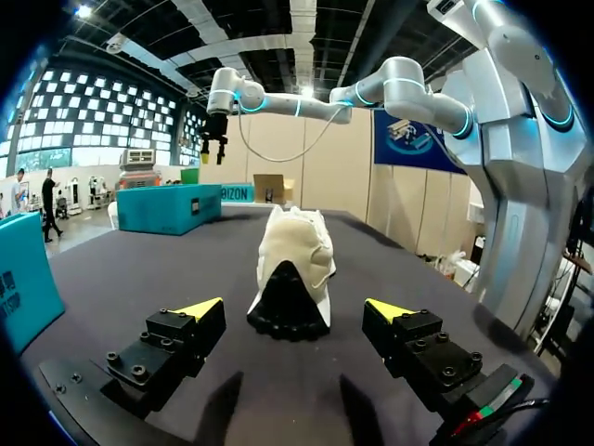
### In this picture, how far from the camera is the spot at (167, 321)? Use a full sentence.
Looking through the camera, the spot at (167, 321) is about 6.6 cm away.

### Estimate depth: the spot at (292, 109). Use a full sentence.
Along the camera's viewing axis, the spot at (292, 109) is 70.1 cm out.

### Determine whether the spot at (155, 155) or the spot at (330, 310) is closer to the camera. Use a full sentence.
Of the two, the spot at (155, 155) and the spot at (330, 310), the one nearest the camera is the spot at (330, 310).

### Say how far the spot at (155, 155) is from the spot at (155, 231). Use a full sentence.
distance from the spot at (155, 155) to the spot at (155, 231) is roughly 303.2 cm

### The spot at (186, 238) and the spot at (330, 310): distance? Use a full sentence.
Taking depth into account, the spot at (186, 238) and the spot at (330, 310) are 43.6 cm apart.

### Length of the straight line joining the spot at (167, 321) and the spot at (292, 109)? Use a full sentence.
The Euclidean distance from the spot at (167, 321) to the spot at (292, 109) measures 82.5 cm.

